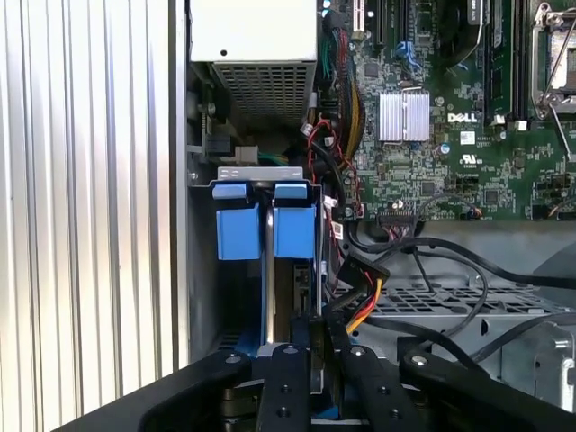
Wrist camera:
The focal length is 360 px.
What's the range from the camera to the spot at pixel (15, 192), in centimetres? 33.8 centimetres.
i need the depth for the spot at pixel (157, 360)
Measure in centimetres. 34.0 centimetres.
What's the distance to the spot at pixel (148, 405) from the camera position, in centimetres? 8.1 centimetres.
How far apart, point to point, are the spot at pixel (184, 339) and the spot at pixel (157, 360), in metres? 0.194 metres.
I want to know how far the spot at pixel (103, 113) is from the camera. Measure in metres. 0.337 metres.
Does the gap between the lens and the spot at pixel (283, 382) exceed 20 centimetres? No.
